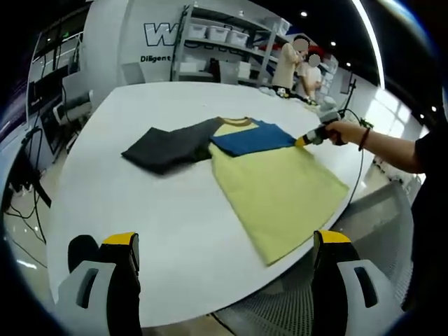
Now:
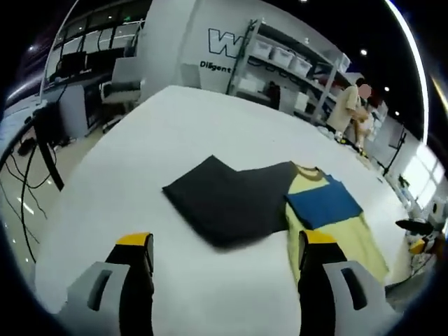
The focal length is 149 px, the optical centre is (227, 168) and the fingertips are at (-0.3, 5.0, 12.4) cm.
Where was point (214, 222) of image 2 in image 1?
[154, 160]
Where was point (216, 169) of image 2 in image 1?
[155, 134]
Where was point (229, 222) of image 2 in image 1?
[163, 158]
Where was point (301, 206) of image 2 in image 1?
[225, 143]
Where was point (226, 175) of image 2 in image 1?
[161, 135]
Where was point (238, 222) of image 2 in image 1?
[169, 156]
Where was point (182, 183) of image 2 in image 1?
[133, 147]
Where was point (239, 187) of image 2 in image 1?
[171, 140]
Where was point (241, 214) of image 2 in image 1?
[171, 153]
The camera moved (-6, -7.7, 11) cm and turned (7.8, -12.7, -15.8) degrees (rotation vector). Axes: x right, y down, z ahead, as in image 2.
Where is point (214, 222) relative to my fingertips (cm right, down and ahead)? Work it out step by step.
Match in image 1: (154, 160)
Lens distortion: too large to triangulate
Depth: about 18.0 cm
Right of the camera: about -1.6 cm
Down from the camera: about 7.0 cm
From the fingertips = (right, down, depth) - fingertips = (-1.6, 7.0, 18.0) - (-0.3, 5.0, 12.4) = (-1.3, 2.0, 5.6) cm
Is that point where the fingertips would close? no
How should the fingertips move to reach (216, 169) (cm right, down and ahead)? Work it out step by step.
Match in image 1: (155, 134)
Lens distortion: too large to triangulate
Depth: about 27.6 cm
Right of the camera = (x - centre x) * depth / focal length = (216 - 227) * 27.6 / 149 = -2.0 cm
Down from the camera = (y - centre y) * depth / focal length = (169 - 168) * 27.6 / 149 = 0.2 cm
From the fingertips = (right, down, depth) - fingertips = (-2.0, 0.2, 27.6) - (-0.3, 5.0, 12.4) = (-1.7, -4.8, 15.2) cm
Is that point where the fingertips would close? no
